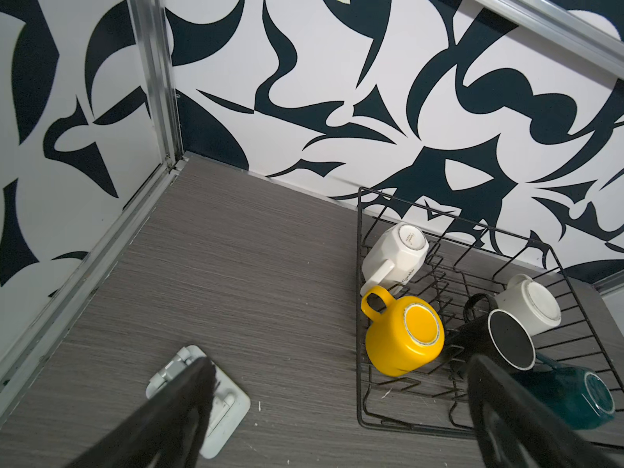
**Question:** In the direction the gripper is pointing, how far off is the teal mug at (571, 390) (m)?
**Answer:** roughly 0.159 meters

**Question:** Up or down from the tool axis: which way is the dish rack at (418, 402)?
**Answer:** down

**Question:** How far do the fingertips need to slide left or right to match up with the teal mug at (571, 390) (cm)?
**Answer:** right: 32.4 centimeters

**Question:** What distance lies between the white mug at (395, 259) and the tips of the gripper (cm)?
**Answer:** roughly 31.6 centimeters

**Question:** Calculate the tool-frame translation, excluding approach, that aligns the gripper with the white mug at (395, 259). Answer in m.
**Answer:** right: 0.091 meters / down: 0.135 meters

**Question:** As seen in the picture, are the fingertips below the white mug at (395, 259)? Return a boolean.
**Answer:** true

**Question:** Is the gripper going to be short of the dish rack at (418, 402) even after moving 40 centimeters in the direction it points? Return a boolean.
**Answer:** false

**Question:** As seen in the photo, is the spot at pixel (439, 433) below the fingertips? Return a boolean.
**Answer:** true

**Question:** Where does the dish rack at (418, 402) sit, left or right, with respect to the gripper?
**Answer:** right

